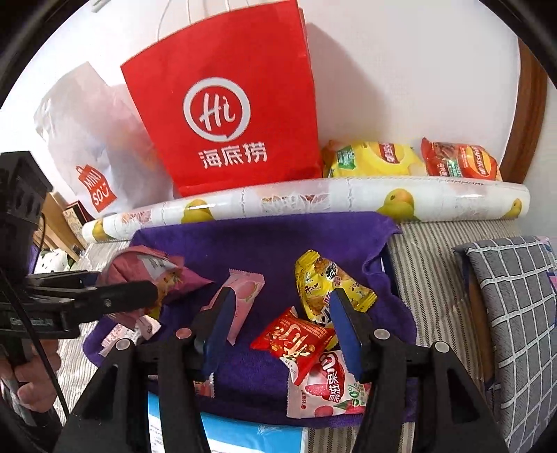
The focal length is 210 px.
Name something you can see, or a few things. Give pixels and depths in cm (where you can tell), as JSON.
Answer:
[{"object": "blue pack", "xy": [244, 432]}, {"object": "fruit-print roll", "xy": [313, 202], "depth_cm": 23.5}, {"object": "yellow packet", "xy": [324, 289], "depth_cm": 16.9}, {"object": "checked cushion", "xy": [515, 314]}, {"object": "strawberry packet", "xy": [324, 390], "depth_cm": 12.7}, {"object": "white bag", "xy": [94, 139]}]

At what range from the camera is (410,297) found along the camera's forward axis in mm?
194

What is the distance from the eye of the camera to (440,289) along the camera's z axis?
18.8 centimetres

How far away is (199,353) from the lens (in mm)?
68

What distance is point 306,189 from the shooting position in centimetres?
23.7

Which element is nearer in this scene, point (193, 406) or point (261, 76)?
point (193, 406)

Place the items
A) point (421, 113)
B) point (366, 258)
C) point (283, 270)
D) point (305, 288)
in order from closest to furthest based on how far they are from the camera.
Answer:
1. point (305, 288)
2. point (366, 258)
3. point (283, 270)
4. point (421, 113)

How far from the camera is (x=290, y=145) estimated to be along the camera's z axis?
9.47 inches

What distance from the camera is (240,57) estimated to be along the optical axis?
0.158 m

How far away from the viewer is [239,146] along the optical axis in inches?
9.69

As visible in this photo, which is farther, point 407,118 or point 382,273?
point 407,118

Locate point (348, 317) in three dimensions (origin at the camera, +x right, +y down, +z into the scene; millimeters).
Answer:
(29, 35, 88)

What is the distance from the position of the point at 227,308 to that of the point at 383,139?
0.367 m

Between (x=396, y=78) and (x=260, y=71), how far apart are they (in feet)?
0.750

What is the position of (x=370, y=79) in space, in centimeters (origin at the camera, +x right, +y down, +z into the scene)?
(13.7, -24.6, 24.8)

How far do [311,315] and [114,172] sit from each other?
33.8 centimetres

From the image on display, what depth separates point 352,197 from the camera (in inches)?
9.00

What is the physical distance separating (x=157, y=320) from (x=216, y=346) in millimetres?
175
